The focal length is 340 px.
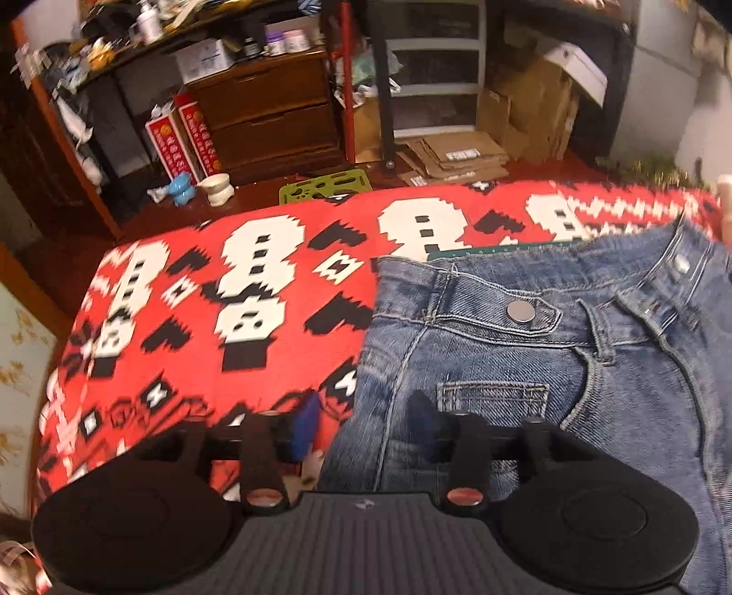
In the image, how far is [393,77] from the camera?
1.128 metres

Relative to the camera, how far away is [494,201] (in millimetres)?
273

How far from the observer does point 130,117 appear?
1.178 m

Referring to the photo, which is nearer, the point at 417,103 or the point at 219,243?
the point at 219,243

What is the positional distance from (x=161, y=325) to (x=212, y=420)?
0.316 feet

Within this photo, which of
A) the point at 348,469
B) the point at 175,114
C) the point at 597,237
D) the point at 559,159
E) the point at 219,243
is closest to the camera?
the point at 348,469

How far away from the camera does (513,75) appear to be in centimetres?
101.1

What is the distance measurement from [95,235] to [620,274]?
1.874 m

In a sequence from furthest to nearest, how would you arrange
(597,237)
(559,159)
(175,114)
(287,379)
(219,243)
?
(559,159)
(175,114)
(219,243)
(597,237)
(287,379)

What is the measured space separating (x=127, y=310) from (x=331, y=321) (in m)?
0.184

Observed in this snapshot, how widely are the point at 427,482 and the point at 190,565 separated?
12.1cm

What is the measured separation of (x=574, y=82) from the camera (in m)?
0.848

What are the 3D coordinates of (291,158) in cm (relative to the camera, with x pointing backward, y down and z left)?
(-118.0, -61.3, 28.6)

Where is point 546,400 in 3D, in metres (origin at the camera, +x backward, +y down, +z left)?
(-0.151, 0.041, -0.091)

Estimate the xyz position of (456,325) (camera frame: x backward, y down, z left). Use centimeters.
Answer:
(-18.6, 0.4, -5.0)

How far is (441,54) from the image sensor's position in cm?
104.9

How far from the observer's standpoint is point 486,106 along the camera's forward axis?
116.6cm

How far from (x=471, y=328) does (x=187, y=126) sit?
1430mm

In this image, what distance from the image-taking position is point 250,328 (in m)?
0.216

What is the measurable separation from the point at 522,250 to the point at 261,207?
1095mm

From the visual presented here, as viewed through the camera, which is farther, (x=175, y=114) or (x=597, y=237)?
(x=175, y=114)

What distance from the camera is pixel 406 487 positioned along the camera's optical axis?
0.460 feet
